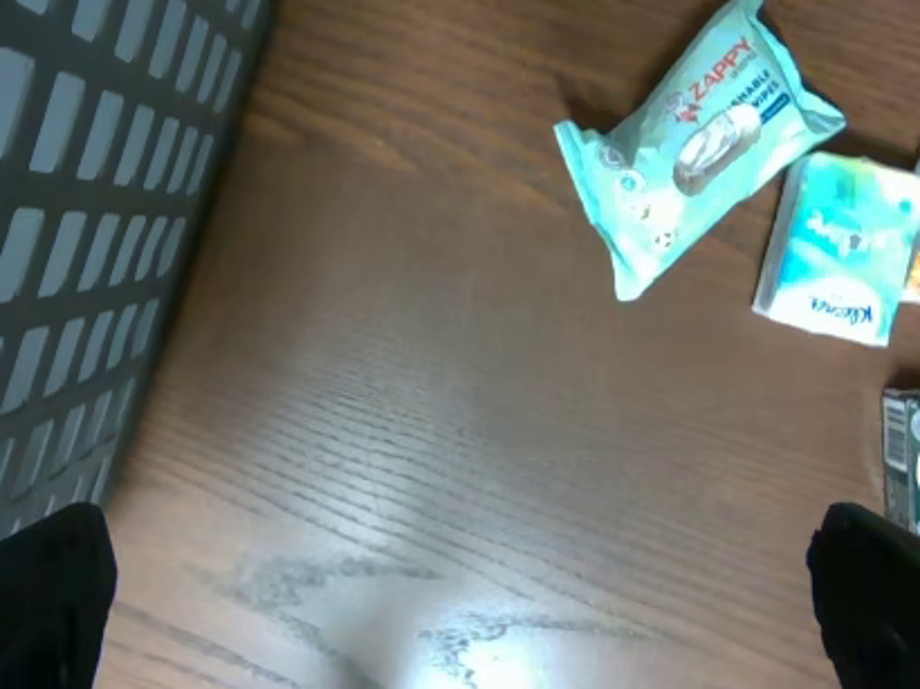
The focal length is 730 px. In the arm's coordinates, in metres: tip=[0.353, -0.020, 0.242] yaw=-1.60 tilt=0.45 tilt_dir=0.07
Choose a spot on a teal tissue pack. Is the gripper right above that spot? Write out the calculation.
Teal tissue pack: at (856, 200)
Going straight down, the gripper lands at: (477, 355)
Gap right in the picture ≈ 0.157 m
Gap up in the picture ≈ 0.070 m
Picture right, in the arm's axes = (cos(yaw), sin(yaw)) = (cos(-1.60), sin(-1.60)) = (-0.029, -1.000)
Picture up, in the arm's axes = (-sin(yaw), cos(yaw)) = (1.000, -0.029)
Move = gap right × picture right + gap up × picture up = 0.157 × (-0.029, -1.000) + 0.070 × (1.000, -0.029) = (0.065, -0.159) m
New position = tip + move = (0.353, -0.020) + (0.065, -0.159) = (0.418, -0.179) m
Length of the move = √(0.065² + (-0.159)²) = 0.172 m
Lined up (within 0.02 m)? 0.172 ≥ 0.02, so no
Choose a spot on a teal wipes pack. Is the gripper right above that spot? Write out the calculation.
Teal wipes pack: at (730, 120)
Going straight down, the gripper lands at: (477, 355)
Gap right in the picture ≈ 0.102 m
Gap up in the picture ≈ 0.101 m
Picture right, in the arm's axes = (cos(yaw), sin(yaw)) = (cos(-1.60), sin(-1.60)) = (-0.029, -1.000)
Picture up, in the arm's axes = (-sin(yaw), cos(yaw)) = (1.000, -0.029)
Move = gap right × picture right + gap up × picture up = 0.102 × (-0.029, -1.000) + 0.101 × (1.000, -0.029) = (0.098, -0.105) m
New position = tip + move = (0.353, -0.020) + (0.098, -0.105) = (0.451, -0.125) m
Length of the move = √(0.098² + (-0.105)²) = 0.144 m
Lined up (within 0.02 m)? 0.144 ≥ 0.02, so no
